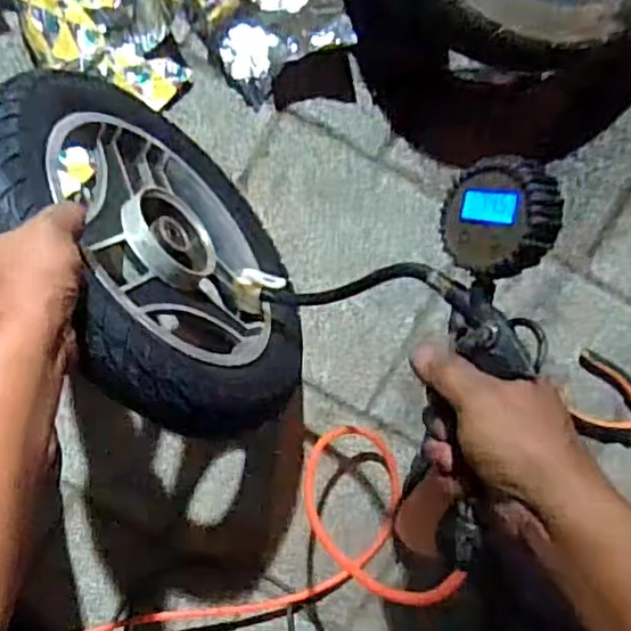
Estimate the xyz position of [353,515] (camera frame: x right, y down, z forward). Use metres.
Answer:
(0.038, 0.239, 0.821)

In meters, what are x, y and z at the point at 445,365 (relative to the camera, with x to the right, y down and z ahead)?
(0.078, 0.036, 0.470)

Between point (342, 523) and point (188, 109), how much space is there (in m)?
0.503

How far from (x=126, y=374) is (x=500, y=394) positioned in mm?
242

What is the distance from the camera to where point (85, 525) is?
2.600 ft

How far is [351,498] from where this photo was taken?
82.4 centimetres

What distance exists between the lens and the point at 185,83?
785 mm

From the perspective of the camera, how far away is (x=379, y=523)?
825mm

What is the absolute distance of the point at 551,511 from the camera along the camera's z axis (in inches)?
16.53

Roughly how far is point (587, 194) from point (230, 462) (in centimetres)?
49.0

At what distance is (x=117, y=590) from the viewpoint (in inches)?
31.68

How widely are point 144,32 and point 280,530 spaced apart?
0.586m

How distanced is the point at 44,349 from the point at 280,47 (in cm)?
49.9

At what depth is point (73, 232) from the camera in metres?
0.456

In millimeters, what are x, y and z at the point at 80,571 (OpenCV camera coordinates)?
(-290, 316, 788)

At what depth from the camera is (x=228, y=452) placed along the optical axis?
0.814 meters

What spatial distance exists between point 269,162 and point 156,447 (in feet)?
1.162

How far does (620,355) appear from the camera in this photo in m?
0.857
